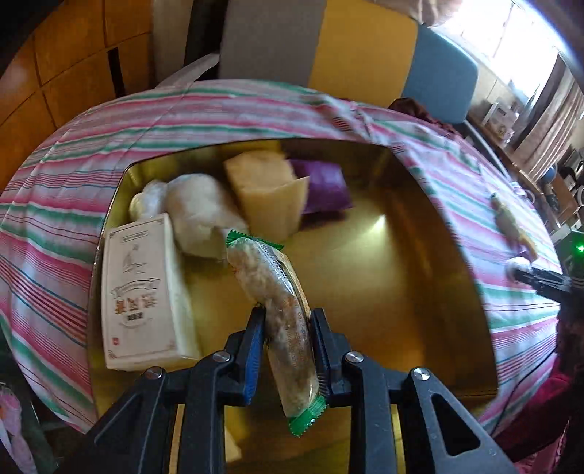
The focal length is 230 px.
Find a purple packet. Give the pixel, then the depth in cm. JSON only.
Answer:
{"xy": [324, 186], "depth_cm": 18.6}

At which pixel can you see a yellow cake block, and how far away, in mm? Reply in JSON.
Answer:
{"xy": [266, 190], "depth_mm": 153}

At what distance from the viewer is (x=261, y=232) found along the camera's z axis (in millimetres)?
170

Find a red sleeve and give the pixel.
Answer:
(540, 412)

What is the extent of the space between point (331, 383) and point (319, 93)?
1.483 feet

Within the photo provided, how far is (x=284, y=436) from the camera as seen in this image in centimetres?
12.0

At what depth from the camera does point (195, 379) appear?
0.06 m

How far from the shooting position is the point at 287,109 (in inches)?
12.40

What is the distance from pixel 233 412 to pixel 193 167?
0.674 feet

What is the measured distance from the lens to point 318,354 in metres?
0.09

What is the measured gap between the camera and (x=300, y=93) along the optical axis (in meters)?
0.35

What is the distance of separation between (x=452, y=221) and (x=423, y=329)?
0.16 m

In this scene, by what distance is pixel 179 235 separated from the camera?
14.6 centimetres

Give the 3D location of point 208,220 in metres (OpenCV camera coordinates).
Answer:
(-0.055, -0.023, 0.148)

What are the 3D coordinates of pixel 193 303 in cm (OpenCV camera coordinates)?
(-7.2, 3.8, 15.8)

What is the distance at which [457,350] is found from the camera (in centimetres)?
14.7

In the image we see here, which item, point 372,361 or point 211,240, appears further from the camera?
point 211,240

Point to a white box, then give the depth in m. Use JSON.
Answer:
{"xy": [138, 291], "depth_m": 0.106}

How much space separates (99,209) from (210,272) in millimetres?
171

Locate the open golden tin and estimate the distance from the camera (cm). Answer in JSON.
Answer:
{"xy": [401, 291], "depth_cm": 18.4}

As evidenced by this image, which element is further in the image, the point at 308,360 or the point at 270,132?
the point at 270,132
